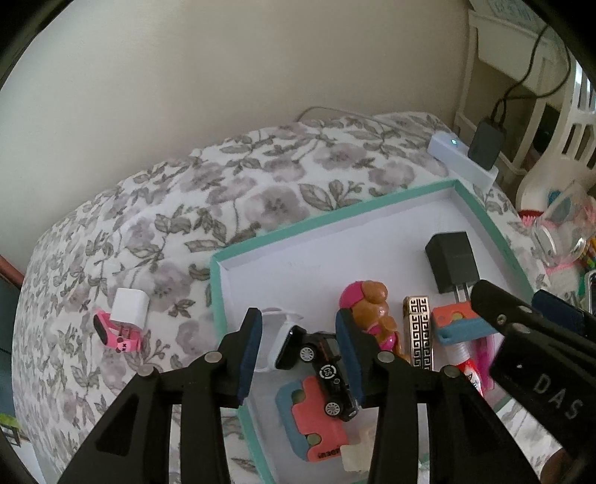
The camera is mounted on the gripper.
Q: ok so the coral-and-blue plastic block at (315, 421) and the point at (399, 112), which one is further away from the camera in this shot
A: the point at (399, 112)
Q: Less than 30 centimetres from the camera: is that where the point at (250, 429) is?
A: yep
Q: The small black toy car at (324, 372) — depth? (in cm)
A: about 14.0 centimetres
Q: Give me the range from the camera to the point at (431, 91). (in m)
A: about 0.332 metres
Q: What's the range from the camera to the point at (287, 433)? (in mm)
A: about 137 millimetres
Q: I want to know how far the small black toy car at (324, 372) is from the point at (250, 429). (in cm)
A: about 7.5 centimetres
